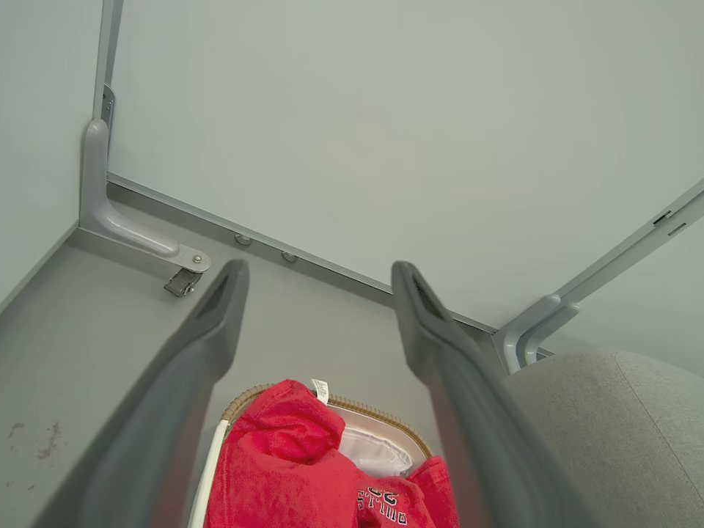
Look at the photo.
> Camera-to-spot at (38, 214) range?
Approximately 37.0 centimetres.
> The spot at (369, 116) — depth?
Approximately 54.1 centimetres.
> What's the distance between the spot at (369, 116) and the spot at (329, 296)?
Approximately 39.3 centimetres.
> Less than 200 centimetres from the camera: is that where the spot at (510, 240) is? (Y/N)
Y.
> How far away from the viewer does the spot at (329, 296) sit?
Approximately 79.0 centimetres.
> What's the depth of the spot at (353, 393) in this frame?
Approximately 65.4 centimetres.
